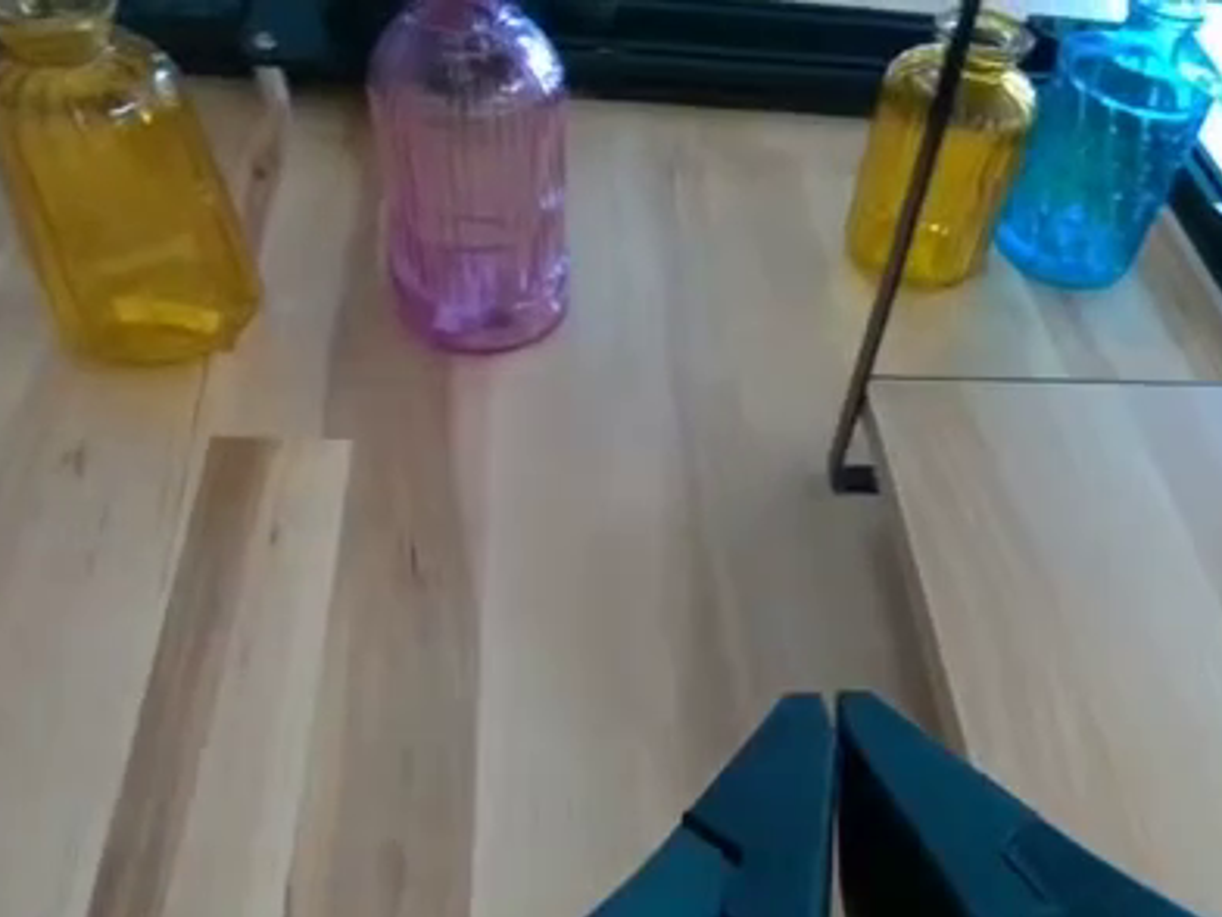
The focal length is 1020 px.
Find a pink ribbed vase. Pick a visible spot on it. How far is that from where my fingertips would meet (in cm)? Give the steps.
Where the fingertips would meet: pixel (839, 735), depth ≈ 10.9 cm
Pink ribbed vase: pixel (466, 92), depth ≈ 30.4 cm
Ahead = object depth - fingertip depth = 30.4 - 10.9 = 19.5 cm
Right of the fingertips ≈ -9.3 cm
Down from the fingertips ≈ -16.0 cm
Straight-line distance = √(ahead² + right² + down²) = √(19.5² + (-9.3)² + (-16.0)²) = 26.9 cm
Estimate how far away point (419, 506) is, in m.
0.32
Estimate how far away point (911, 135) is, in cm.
38.5
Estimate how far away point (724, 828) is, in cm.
7.3
